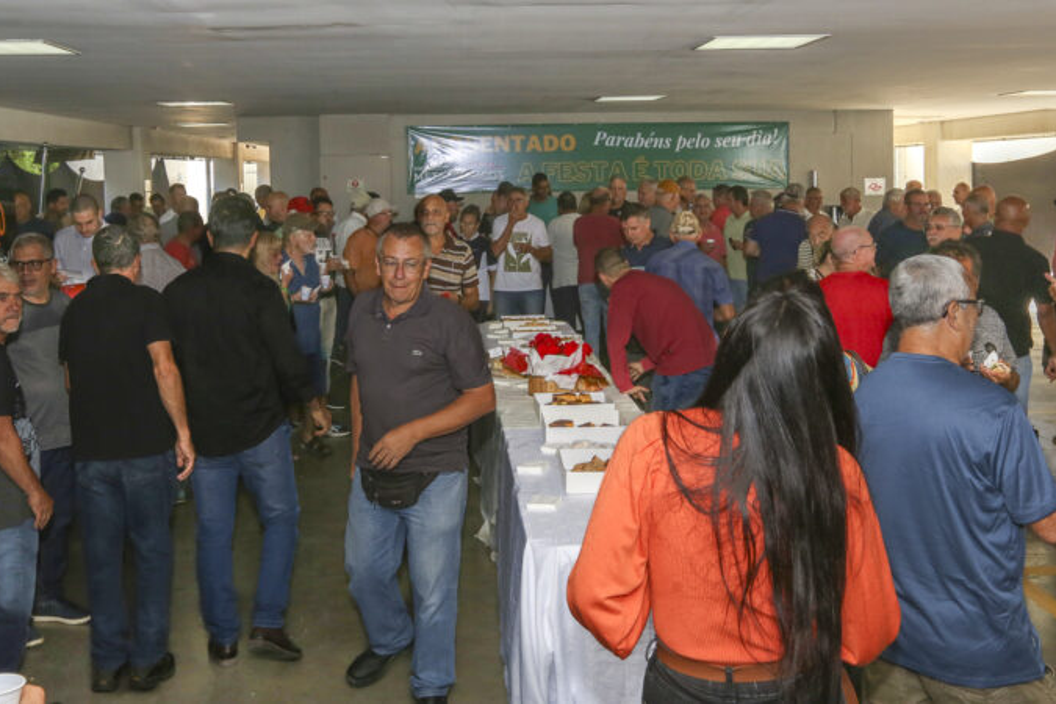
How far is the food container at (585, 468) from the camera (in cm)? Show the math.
Edges: (558, 453), (612, 453)
Real size ~ 17.7 cm
Size in the image = 612 - 558 = 54 px
Focal length ~ 1150 px
Depth = focal length * real size / size in the image = 1150 * 17.7 / 54 = 376.9 cm
